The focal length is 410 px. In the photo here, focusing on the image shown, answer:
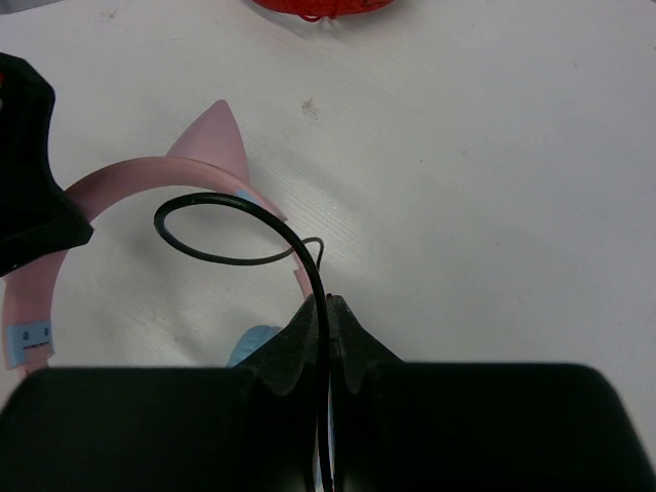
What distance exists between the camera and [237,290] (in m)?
0.343

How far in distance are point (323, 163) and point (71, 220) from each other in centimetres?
20.0

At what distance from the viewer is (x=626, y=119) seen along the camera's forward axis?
357 millimetres

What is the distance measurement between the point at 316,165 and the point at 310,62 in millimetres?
92

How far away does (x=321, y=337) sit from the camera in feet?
0.324

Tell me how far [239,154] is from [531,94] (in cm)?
27.8

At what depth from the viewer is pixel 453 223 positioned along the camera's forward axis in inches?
13.76

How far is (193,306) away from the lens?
34.1 cm

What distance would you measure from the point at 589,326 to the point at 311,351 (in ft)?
1.159

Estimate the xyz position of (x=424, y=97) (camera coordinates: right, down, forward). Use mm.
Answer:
(88, -129, 353)

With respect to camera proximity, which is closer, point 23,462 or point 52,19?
point 23,462

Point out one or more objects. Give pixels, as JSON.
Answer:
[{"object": "black cable", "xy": [215, 197]}]

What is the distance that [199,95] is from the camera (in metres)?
0.349

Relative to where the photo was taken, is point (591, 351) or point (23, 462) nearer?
point (23, 462)

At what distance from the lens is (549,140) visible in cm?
35.5

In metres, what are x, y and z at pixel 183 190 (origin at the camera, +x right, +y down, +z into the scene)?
(-0.121, -0.046, 0.346)

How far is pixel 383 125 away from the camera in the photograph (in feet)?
1.154
